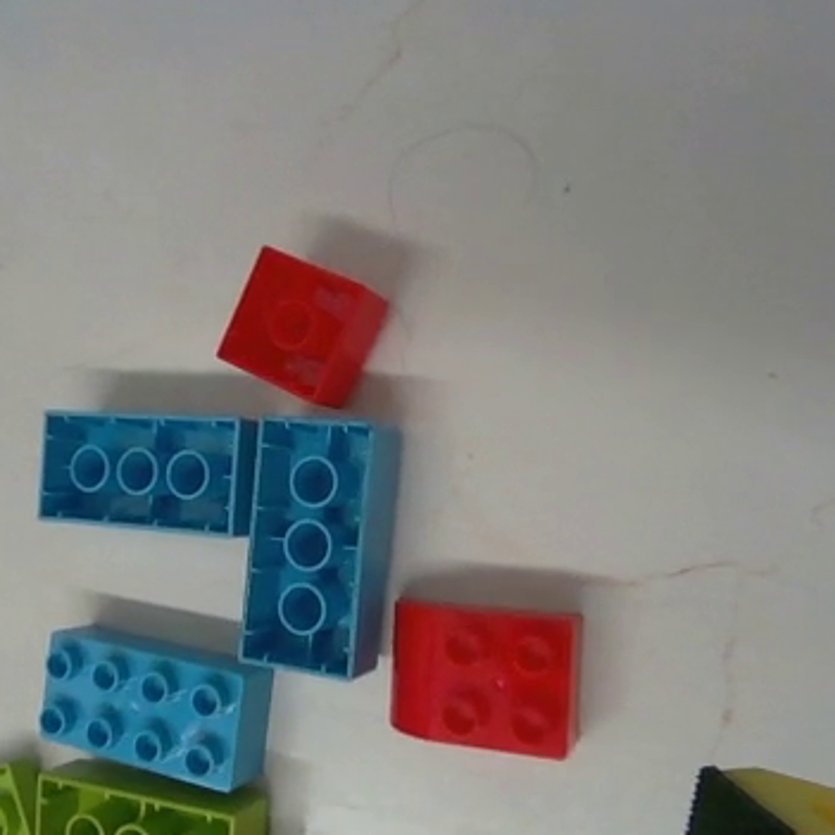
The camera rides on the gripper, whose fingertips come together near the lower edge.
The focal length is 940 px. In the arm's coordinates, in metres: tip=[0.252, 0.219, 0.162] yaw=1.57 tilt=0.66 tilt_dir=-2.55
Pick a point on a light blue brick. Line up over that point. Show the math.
Light blue brick: pixel (155, 705)
Where the gripper would land: (539, 655)
Gap right in the picture ≈ -0.103 m
Gap up in the picture ≈ -0.019 m
Picture right, in the arm's axes = (cos(yaw), sin(yaw)) = (cos(1.57), sin(1.57)) = (0.001, 1.000)
Picture up, in the arm's axes = (-sin(yaw), cos(yaw)) = (-1.000, 0.001)
Move = gap right × picture right + gap up × picture up = -0.103 × (0.001, 1.000) + (-0.019) × (-1.000, 0.001) = (0.019, -0.103) m
Goal = tip + move = (0.252, 0.219) + (0.019, -0.103) = (0.271, 0.116) m
Distance to move = √(0.019² + (-0.103)²) = 0.105 m
Lined up already (within 0.02 m)? 0.105 ≥ 0.02, so no
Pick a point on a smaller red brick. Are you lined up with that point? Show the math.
Smaller red brick: pixel (303, 317)
Where the gripper would land: (539, 655)
Gap right in the picture ≈ -0.058 m
Gap up in the picture ≈ 0.082 m
Picture right, in the arm's axes = (cos(yaw), sin(yaw)) = (cos(1.57), sin(1.57)) = (0.001, 1.000)
Picture up, in the arm's axes = (-sin(yaw), cos(yaw)) = (-1.000, 0.001)
Move = gap right × picture right + gap up × picture up = -0.058 × (0.001, 1.000) + 0.082 × (-1.000, 0.001) = (-0.082, -0.058) m
Goal = tip + move = (0.252, 0.219) + (-0.082, -0.058) = (0.170, 0.161) m
Distance to move = √((-0.082)² + (-0.058)²) = 0.100 m
Lined up (within 0.02 m)? 0.100 ≥ 0.02, so no
